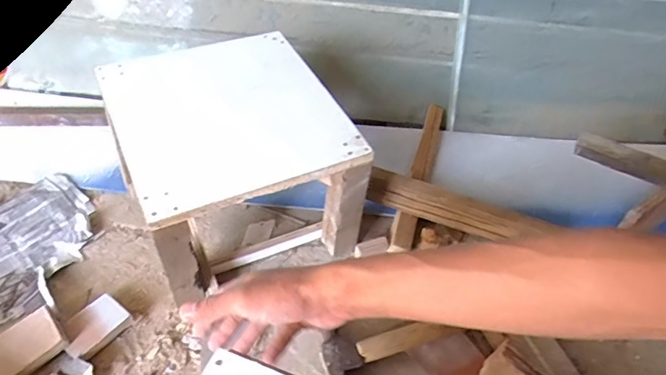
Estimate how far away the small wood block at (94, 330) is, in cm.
60.9
